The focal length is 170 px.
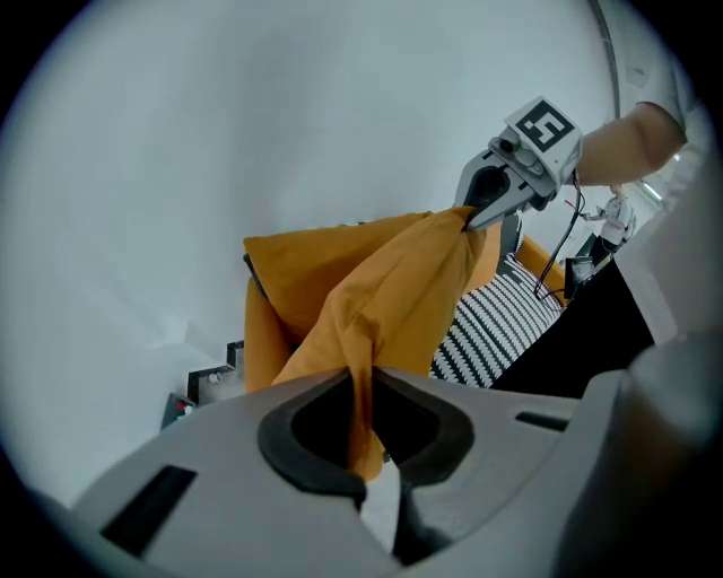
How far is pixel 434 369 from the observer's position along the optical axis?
20.56 inches

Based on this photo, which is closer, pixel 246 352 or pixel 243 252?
pixel 246 352

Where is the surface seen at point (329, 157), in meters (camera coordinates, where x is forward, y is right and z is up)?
(0.407, -0.084, 0.362)

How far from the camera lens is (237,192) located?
376mm

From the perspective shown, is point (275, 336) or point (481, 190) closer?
point (481, 190)

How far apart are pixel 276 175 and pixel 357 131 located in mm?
255

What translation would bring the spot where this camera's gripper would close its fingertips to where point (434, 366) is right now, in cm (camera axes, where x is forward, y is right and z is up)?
(42.0, 25.1, -22.2)

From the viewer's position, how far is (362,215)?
1.932 feet

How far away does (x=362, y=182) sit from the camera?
49.8cm

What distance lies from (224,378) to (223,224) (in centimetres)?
86.7

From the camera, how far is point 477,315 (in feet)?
2.236

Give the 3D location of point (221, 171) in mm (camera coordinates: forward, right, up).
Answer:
(317, -353, 299)

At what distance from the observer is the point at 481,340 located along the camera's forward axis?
599mm

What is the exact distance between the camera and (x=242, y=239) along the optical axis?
18.89 inches

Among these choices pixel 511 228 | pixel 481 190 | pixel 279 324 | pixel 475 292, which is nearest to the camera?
pixel 481 190

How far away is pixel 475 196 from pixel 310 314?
47.1 cm

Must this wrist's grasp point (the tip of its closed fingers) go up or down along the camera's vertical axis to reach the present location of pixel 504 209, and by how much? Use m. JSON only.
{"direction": "up", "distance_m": 0.148}

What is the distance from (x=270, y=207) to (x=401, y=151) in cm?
44.6

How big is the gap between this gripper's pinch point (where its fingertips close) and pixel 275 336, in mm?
430

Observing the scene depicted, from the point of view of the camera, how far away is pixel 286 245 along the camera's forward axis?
41.1 centimetres

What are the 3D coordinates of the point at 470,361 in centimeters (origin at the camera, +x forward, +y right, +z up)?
(54.1, 41.5, -28.1)

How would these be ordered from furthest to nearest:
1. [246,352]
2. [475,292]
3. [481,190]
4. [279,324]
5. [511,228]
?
[511,228] > [475,292] > [279,324] > [246,352] > [481,190]

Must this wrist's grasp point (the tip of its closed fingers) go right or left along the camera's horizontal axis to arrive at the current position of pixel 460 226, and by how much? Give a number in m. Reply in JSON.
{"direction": "right", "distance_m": 0.120}

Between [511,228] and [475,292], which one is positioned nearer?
[475,292]

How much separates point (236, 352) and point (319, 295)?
0.810 metres

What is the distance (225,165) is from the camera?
31.2 centimetres

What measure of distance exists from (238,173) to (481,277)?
1.040 m
